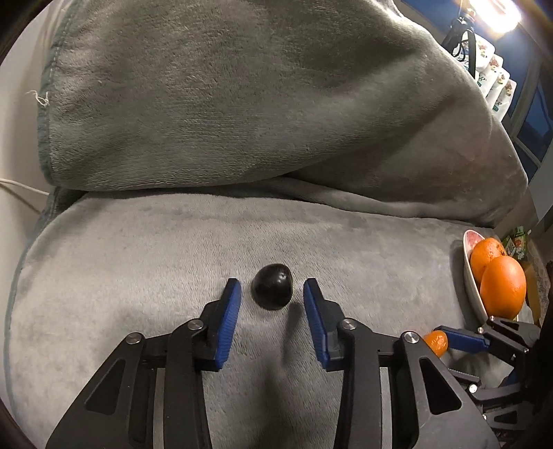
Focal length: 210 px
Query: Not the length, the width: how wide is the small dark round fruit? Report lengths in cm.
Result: 2.5
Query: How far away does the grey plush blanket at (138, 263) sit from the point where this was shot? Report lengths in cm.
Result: 11.7
